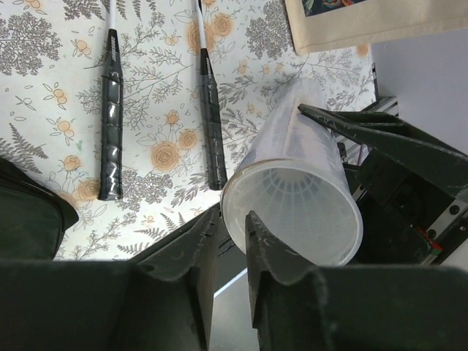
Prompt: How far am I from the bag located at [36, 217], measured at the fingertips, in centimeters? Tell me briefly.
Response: The bag located at [36, 217] sits 27.9 centimeters from the gripper's fingertips.

